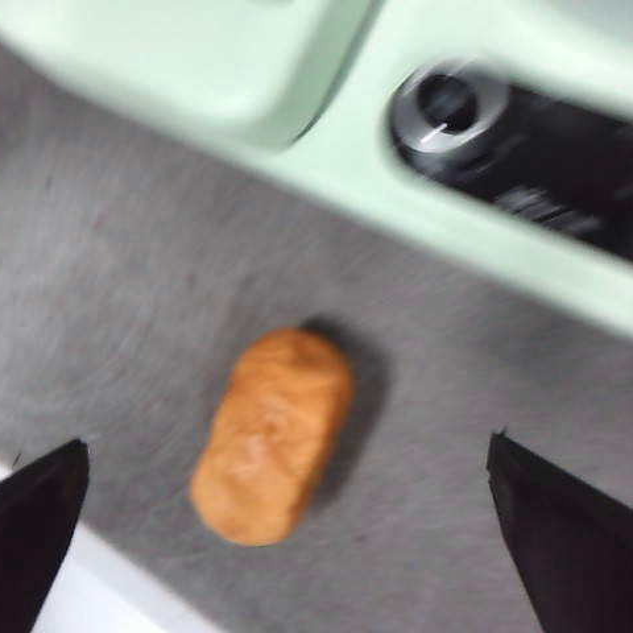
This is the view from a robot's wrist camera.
What depth would a depth sensor at the camera report for the orange-brown potato at <281, 412>?
Answer: 24.2 centimetres.
How wide do my fingers need to spread to hold the orange-brown potato at <281, 412>?
Answer: 5.0 centimetres.
What size is the orange-brown potato at <281, 412> along its longest edge?
Answer: 9.2 centimetres.
